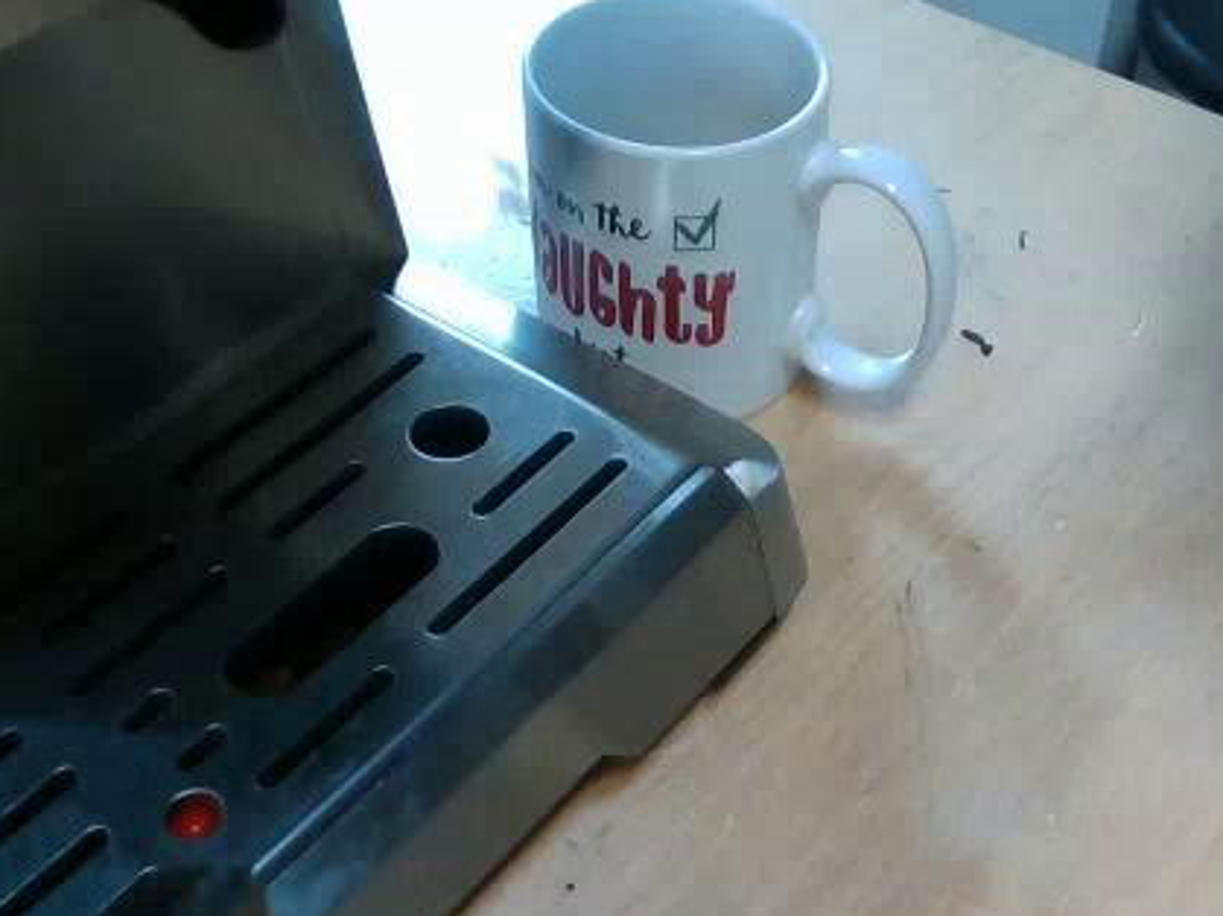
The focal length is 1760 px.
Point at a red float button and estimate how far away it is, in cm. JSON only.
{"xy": [194, 818], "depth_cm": 34.0}
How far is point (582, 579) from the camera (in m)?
0.384
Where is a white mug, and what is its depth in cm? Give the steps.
Pixel: (678, 191)
Edges: (528, 211), (930, 184)
Size in pixels = √((930 − 528)² + (211 − 184)²) = 403 px
Physical size ≈ 10.7 cm
Distance from the camera = focal length × physical size ÷ size in pixels = 1760 × 10.7 ÷ 403 = 46.7 cm
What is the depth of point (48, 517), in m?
0.388
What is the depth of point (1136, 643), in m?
0.457
